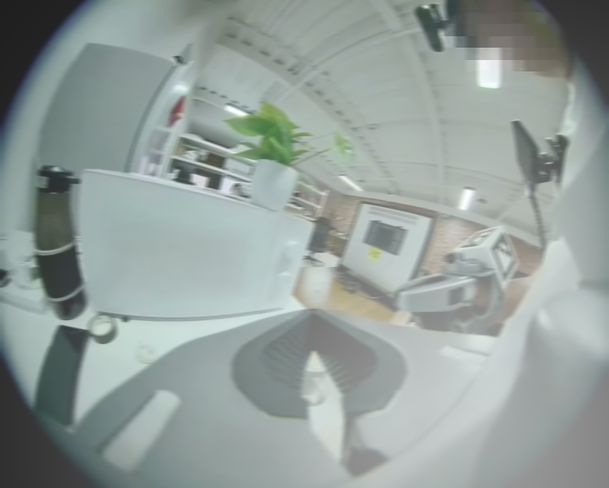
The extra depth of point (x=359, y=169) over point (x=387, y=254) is 3.13 m.
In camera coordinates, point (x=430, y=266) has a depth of 3.39 m.
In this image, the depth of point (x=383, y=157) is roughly 2.79 m.
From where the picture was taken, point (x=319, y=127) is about 2.46 m away.
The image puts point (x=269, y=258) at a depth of 0.30 m.
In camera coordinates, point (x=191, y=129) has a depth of 2.39 m.
